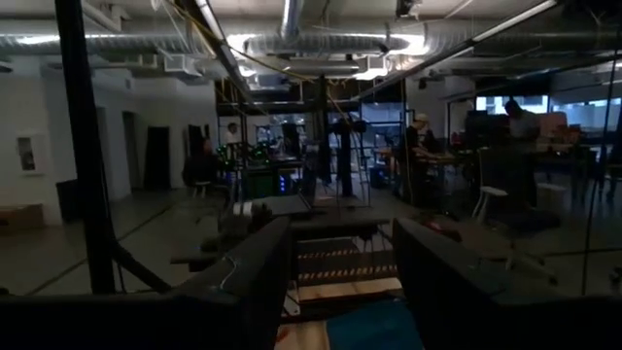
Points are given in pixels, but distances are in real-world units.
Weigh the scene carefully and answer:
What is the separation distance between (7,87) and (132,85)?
1.66 metres

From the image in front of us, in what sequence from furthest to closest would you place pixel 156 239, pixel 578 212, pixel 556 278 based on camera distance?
pixel 578 212
pixel 156 239
pixel 556 278

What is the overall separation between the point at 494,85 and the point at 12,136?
7281 millimetres

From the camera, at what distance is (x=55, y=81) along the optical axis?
15.186 feet

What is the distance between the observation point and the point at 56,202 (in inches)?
178.65

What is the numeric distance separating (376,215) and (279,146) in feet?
9.24

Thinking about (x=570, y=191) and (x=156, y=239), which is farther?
(x=570, y=191)

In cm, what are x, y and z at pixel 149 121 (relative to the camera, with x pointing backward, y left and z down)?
(-556.7, 291.6, -98.3)

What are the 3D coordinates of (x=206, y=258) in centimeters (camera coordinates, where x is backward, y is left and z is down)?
(-105.2, 35.8, 27.2)

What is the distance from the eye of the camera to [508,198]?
264.6 centimetres

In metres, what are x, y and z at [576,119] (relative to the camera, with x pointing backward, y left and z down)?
(-4.537, -3.815, -0.833)

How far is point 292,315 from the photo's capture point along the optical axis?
774mm

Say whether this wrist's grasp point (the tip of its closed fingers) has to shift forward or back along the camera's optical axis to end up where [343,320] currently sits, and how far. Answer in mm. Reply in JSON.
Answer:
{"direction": "forward", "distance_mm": 570}

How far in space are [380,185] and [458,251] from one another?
5.61m

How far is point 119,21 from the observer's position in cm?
375.4

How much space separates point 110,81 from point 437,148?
564.0 cm

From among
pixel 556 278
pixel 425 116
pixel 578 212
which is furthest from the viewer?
pixel 425 116

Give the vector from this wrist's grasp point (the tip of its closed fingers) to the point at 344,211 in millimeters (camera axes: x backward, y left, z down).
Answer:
(-1163, -113, 122)

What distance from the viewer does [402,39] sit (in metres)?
4.14

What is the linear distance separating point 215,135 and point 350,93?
2.44 metres

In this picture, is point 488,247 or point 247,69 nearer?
point 488,247

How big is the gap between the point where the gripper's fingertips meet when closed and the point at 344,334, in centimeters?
63.8

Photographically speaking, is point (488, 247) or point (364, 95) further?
point (364, 95)

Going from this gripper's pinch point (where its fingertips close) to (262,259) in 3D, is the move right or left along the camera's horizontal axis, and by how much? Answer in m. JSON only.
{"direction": "left", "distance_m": 0.022}

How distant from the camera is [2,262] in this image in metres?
3.36

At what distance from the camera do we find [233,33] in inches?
155.29

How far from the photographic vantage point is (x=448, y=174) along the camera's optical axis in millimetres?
4828
